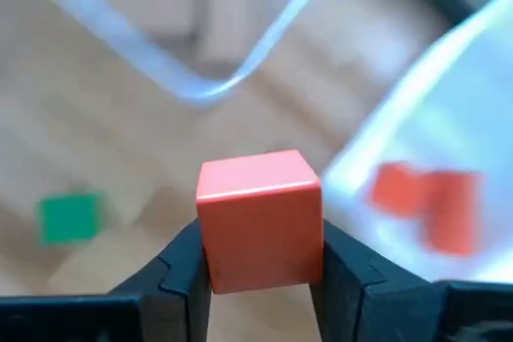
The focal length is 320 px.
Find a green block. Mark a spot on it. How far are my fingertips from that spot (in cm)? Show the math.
Where the fingertips would meet: at (255, 228), depth ≈ 10.9 cm
Green block: at (70, 224), depth ≈ 19.9 cm
Ahead = object depth − fingertip depth = 19.9 − 10.9 = 9.0 cm
Right of the fingertips ≈ -10.8 cm
Down from the fingertips ≈ 1.3 cm
Total distance = √(ahead² + right² + down²) = √(9.0² + (-10.8)² + 1.3²) = 14.1 cm
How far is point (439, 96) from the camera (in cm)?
25.2
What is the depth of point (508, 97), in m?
0.256
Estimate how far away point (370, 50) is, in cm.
25.0
